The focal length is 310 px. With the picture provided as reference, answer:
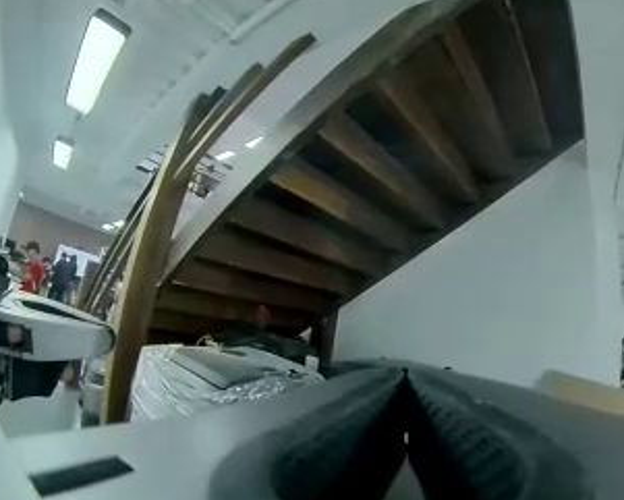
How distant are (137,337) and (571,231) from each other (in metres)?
2.398

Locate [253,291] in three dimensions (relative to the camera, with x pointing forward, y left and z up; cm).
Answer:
(196.2, 35.4, -25.0)

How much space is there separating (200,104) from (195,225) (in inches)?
30.05

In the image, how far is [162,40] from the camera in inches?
64.15

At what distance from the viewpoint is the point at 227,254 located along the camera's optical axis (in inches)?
63.59

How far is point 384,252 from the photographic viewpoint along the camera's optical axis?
2.083m

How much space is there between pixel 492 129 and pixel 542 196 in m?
0.645

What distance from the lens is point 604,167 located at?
1299mm

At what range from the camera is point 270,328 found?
2272 millimetres

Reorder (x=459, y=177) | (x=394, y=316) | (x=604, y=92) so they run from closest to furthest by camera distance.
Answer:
(x=604, y=92) → (x=459, y=177) → (x=394, y=316)

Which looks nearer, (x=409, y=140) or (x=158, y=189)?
(x=409, y=140)

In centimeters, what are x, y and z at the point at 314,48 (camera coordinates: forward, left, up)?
(119.2, 3.2, 84.4)

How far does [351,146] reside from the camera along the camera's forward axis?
1.197m

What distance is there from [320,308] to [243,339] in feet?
2.057

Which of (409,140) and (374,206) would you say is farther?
(374,206)

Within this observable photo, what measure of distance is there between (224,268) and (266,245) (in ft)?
0.918

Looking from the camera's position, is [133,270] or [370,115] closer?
[370,115]

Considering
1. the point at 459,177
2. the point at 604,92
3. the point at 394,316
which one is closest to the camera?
the point at 604,92

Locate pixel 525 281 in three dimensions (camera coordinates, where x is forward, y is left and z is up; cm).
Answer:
(149.0, -118.6, -20.5)

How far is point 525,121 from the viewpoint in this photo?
4.038 ft

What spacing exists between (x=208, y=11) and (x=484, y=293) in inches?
85.13

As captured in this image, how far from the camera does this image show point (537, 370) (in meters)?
1.362

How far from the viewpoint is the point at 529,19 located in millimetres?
834
